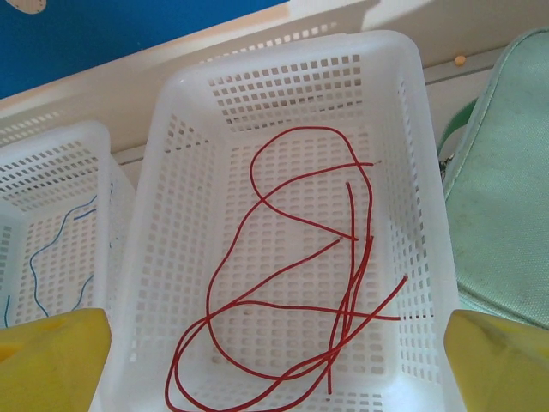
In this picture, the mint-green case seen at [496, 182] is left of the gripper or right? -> right
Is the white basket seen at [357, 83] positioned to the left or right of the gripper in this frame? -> right
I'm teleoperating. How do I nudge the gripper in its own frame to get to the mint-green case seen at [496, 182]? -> right: 16.7 cm, down: 2.6 cm and forward: 16.9 cm
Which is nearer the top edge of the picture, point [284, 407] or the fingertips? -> the fingertips
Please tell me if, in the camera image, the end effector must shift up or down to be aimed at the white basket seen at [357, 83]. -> up
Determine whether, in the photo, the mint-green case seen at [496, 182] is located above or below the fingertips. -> above
